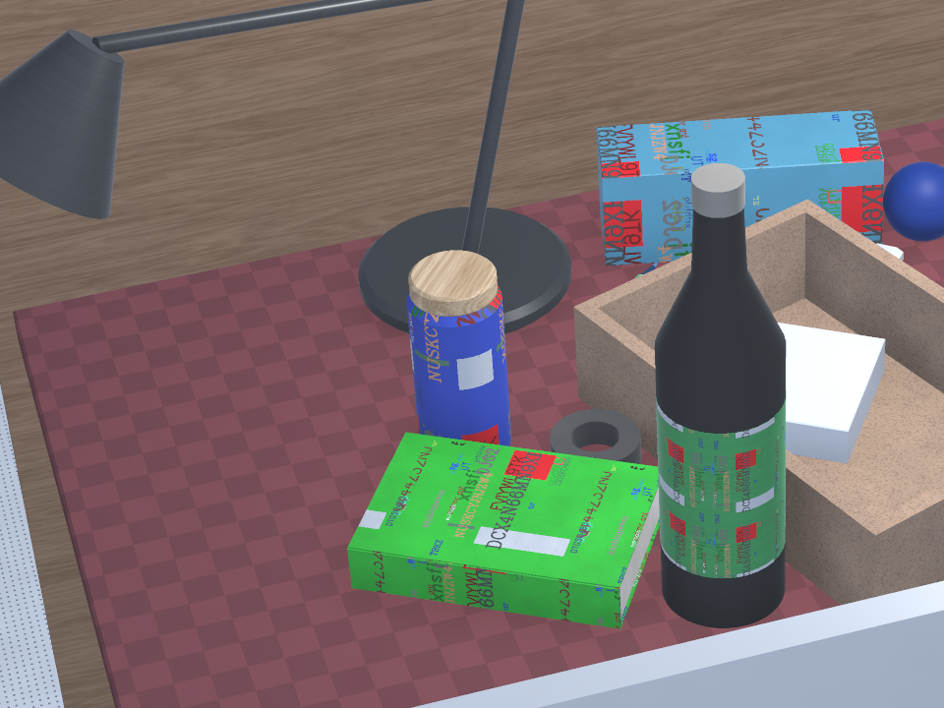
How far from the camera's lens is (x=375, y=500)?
1.821 meters

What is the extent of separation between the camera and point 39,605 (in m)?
3.069

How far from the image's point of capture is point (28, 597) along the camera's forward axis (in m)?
3.081

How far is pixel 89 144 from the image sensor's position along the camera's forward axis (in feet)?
5.849

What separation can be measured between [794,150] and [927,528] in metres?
0.401

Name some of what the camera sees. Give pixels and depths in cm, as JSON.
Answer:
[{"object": "book", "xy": [508, 530], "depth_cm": 178.9}, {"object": "jar", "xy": [458, 348], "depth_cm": 182.7}]

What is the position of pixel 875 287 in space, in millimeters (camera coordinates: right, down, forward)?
(271, -45, 1941)

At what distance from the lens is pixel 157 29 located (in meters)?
1.816

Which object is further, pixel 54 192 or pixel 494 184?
pixel 494 184

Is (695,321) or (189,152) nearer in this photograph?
(695,321)

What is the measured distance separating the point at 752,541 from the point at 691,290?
17.1cm

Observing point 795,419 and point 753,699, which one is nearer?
point 753,699

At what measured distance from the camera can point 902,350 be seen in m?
1.944

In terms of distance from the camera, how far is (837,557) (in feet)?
5.726

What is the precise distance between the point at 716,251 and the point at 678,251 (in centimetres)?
44.7

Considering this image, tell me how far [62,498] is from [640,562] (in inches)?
15.27

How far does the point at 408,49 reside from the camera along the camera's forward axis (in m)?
2.367

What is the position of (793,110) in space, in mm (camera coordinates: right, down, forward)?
(279, -211, 2507)
